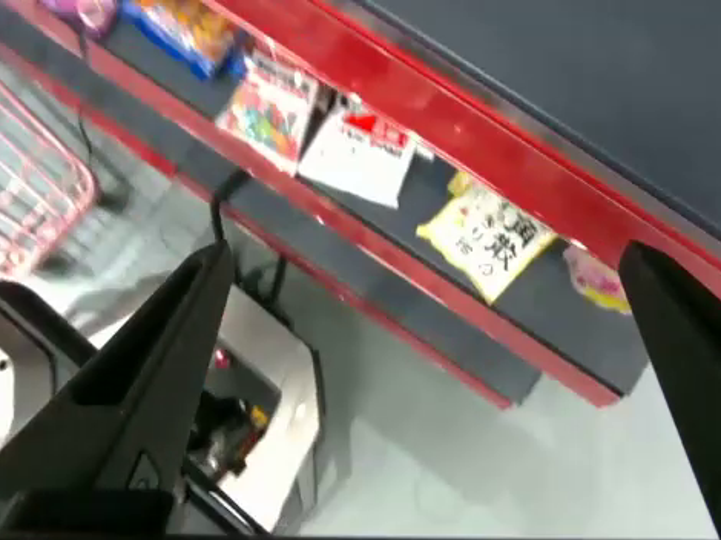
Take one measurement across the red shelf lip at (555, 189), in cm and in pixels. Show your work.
True span ≈ 3.4 cm
Edges: (540, 215), (576, 156)
Apparent span = √((576 − 540)² + (215 − 156)²) = 69 px
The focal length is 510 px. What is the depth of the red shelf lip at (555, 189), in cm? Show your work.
Depth = focal length × true span / apparent span = 510 × 3.4 / 69 = 25.1 cm
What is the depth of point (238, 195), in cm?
105.7
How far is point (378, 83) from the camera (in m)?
0.258
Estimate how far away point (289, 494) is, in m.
0.981
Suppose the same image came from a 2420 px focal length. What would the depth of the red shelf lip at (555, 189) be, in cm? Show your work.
Depth = focal length × true span / apparent span = 2420 × 3.4 / 69 = 119.2 cm
